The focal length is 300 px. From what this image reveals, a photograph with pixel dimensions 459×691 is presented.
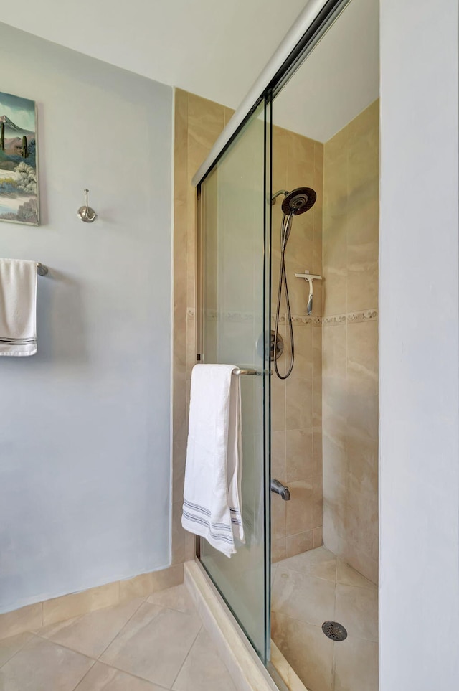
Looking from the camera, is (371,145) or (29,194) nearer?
(29,194)

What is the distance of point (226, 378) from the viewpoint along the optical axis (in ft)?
3.38

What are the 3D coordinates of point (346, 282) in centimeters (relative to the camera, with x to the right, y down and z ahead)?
(62, -34, 160)

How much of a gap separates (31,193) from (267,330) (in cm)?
105

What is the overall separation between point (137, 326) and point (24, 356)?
44 cm

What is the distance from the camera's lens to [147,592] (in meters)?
1.32

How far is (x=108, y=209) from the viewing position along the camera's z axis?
4.21ft

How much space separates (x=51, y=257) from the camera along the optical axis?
3.92ft

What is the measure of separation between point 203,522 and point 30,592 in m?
0.72

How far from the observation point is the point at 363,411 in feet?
4.90

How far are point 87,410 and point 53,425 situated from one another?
0.13m

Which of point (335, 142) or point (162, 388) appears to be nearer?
point (162, 388)

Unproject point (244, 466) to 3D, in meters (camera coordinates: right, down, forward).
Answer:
(0.05, 0.43, 1.06)

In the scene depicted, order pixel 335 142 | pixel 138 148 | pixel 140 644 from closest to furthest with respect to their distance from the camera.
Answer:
pixel 140 644
pixel 138 148
pixel 335 142

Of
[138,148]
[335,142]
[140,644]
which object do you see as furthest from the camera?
[335,142]

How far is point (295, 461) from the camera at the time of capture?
1.65 metres

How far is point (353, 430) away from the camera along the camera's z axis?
155 cm

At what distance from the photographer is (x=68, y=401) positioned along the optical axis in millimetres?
1215

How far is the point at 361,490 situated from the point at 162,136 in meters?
1.93

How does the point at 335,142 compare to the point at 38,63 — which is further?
the point at 335,142

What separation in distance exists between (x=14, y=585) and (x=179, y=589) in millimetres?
653

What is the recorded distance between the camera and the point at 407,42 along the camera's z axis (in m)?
0.39

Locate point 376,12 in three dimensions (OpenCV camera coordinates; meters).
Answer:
(0.50, -1.13, 1.02)
